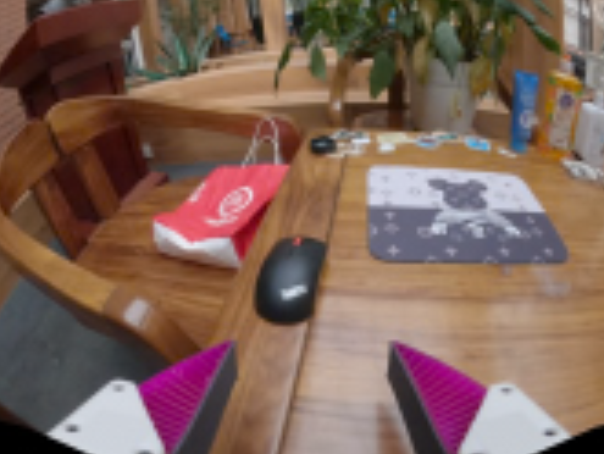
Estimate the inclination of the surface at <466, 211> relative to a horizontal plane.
1°
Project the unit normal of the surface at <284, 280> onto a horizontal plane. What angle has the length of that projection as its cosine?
78°
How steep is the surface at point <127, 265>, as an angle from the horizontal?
3°
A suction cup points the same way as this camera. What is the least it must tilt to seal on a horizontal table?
53°
